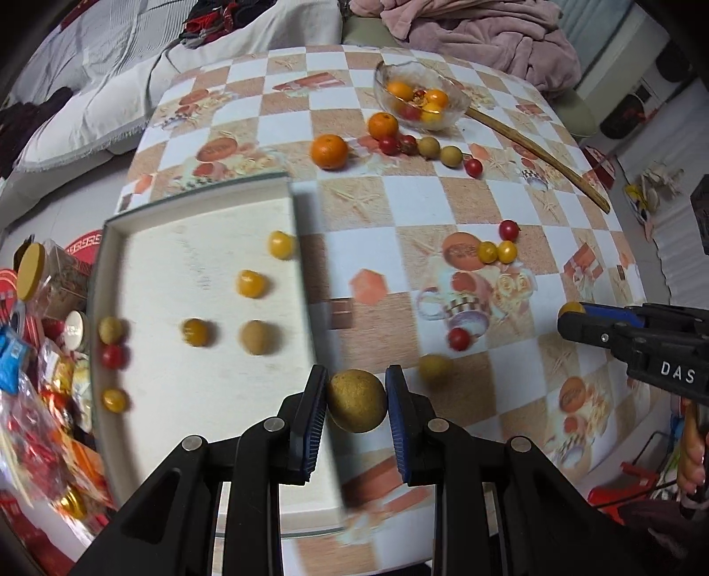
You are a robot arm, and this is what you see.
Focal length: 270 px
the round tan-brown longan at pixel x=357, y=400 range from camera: 10.3 centimetres
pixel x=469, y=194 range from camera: 27.3 centimetres
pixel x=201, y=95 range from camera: 28.5 centimetres
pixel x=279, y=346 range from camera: 20.7 centimetres
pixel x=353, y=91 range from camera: 30.6 centimetres
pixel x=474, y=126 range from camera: 31.3 centimetres
